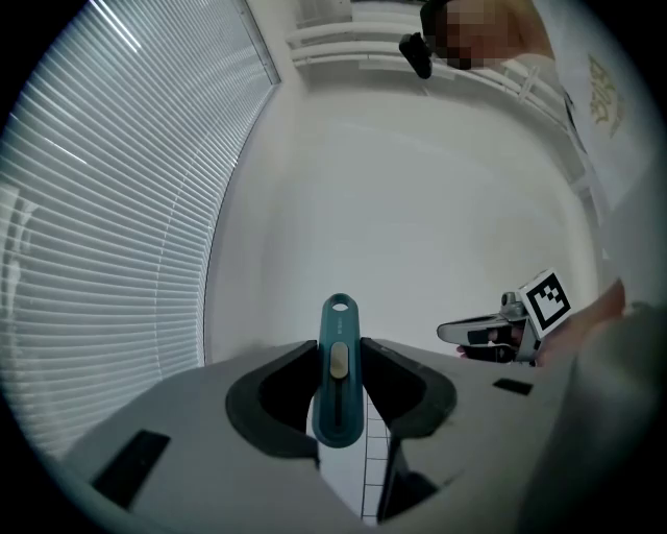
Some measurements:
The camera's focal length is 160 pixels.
depth at the point at (283, 290) (mm) ... 685
camera depth of the point at (442, 298) (mm) ... 585
sensor-to-point at (465, 253) distance (mm) ... 598
measured distance the point at (395, 291) to the point at (283, 290) (mm) ... 483
line length the point at (450, 172) to the point at (442, 298) (mm) ... 676
the point at (450, 172) depth (mm) ... 666
the point at (395, 291) distance from viewpoint (mm) ... 620
